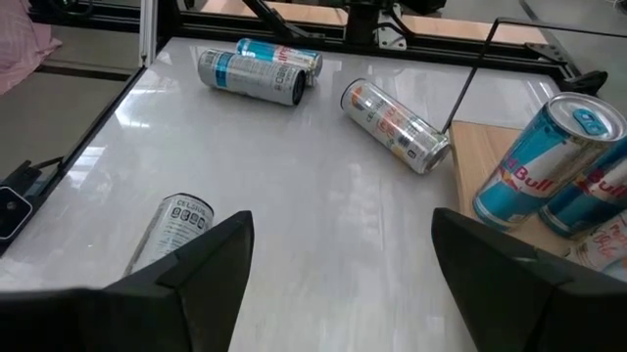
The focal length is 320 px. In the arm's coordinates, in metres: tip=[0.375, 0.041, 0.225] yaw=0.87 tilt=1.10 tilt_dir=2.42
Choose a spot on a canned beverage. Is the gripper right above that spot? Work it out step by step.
Canned beverage: at (404, 132)
Going straight down, the gripper lands: below the picture
Offset right in the picture ≈ 0.110 m
Offset up in the picture ≈ 0.247 m
Picture right, in the arm's axes = (cos(yaw), sin(yaw)) = (cos(0.87), sin(0.87)) = (0.645, 0.764)
Picture up, in the arm's axes = (-sin(yaw), cos(yaw)) = (-0.764, 0.645)
Move = offset right × picture right + offset up × picture up = 0.110 × (0.645, 0.764) + 0.247 × (-0.764, 0.645) = (-0.118, 0.243) m
New position = tip + move = (0.375, 0.041) + (-0.118, 0.243) = (0.257, 0.284) m
Distance to move = √((-0.118)² + 0.243²) = 0.270 m
Lined up (within 0.02 m)? 0.270 ≥ 0.02, so no
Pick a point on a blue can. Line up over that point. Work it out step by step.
Blue can: at (591, 200)
Going straight down, the gripper lands: below the picture
Offset right in the picture ≈ 0.235 m
Offset up in the picture ≈ 0.108 m
Picture right, in the arm's axes = (cos(yaw), sin(yaw)) = (cos(0.87), sin(0.87)) = (0.645, 0.764)
Picture up, in the arm's axes = (-sin(yaw), cos(yaw)) = (-0.764, 0.645)
Move = offset right × picture right + offset up × picture up = 0.235 × (0.645, 0.764) + 0.108 × (-0.764, 0.645) = (0.069, 0.249) m
New position = tip + move = (0.375, 0.041) + (0.069, 0.249) = (0.444, 0.290) m
Distance to move = √(0.069² + 0.249²) = 0.258 m
Lined up to begin with (within 0.02 m)? 0.258 ≥ 0.02, so no
